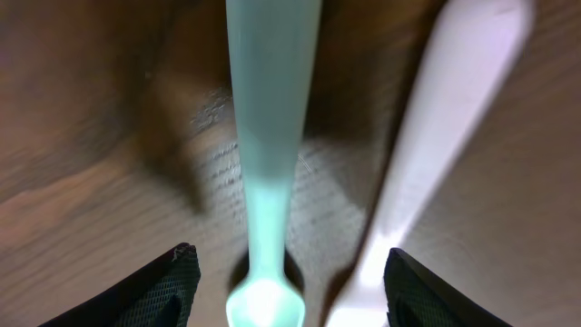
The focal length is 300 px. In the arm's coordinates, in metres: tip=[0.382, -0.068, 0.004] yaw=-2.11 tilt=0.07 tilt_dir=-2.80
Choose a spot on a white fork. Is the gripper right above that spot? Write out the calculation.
White fork: pixel (483, 26)
Where the gripper would land: (285, 244)
Error right in the image: about 0.048 m
Error up in the image: about 0.071 m
Image right, in the arm's axes = (cos(yaw), sin(yaw)) = (cos(-2.11), sin(-2.11)) = (-0.513, -0.858)
Image up, in the arm's axes = (-sin(yaw), cos(yaw)) = (0.858, -0.513)
Move = error right * image right + error up * image up = 0.048 * (-0.513, -0.858) + 0.071 * (0.858, -0.513) = (0.036, -0.078) m
Goal = tip + move = (0.382, -0.068) + (0.036, -0.078) = (0.418, -0.146) m
Distance to move = sqrt(0.036^2 + (-0.078)^2) = 0.086 m
Lined up (within 0.02 m)? 0.086 >= 0.02, so no
